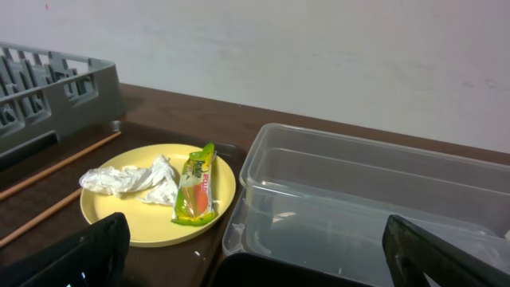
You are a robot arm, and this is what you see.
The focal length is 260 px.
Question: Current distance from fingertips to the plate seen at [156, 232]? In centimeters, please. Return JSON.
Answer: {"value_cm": 22.7}

